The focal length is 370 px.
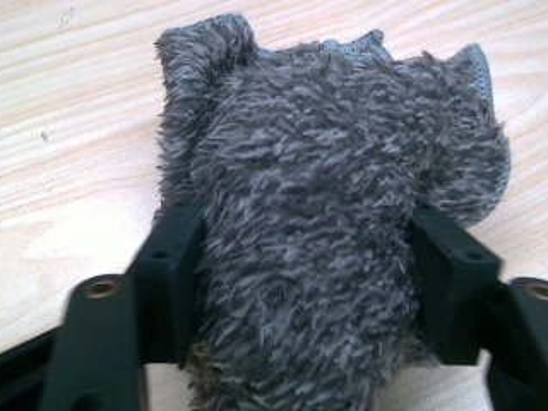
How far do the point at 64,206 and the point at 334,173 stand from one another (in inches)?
4.55

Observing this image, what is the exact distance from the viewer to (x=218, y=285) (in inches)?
2.94

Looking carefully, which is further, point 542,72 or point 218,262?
point 542,72

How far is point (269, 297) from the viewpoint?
0.227ft

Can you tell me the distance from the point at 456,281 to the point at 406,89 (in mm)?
51

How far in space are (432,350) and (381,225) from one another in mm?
28

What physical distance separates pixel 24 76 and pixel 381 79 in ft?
0.58

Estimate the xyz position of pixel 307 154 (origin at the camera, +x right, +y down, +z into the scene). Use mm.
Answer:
(7, -11, 83)

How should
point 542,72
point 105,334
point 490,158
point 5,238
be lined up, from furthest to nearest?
point 542,72, point 5,238, point 490,158, point 105,334

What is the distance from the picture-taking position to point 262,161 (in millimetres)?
83

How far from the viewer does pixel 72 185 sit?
5.88 inches

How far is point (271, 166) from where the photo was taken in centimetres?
8.2

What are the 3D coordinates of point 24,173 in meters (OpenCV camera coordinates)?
(-0.105, -0.013, 0.154)

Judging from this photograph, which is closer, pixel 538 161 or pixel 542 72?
pixel 538 161

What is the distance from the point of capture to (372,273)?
0.07 metres

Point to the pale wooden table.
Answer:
(17, 129)

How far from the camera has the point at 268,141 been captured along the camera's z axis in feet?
0.28

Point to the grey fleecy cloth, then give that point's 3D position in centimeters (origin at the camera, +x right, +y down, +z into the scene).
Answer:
(317,197), at (0.9, -0.2, 7.9)

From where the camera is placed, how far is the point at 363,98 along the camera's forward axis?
0.09 meters
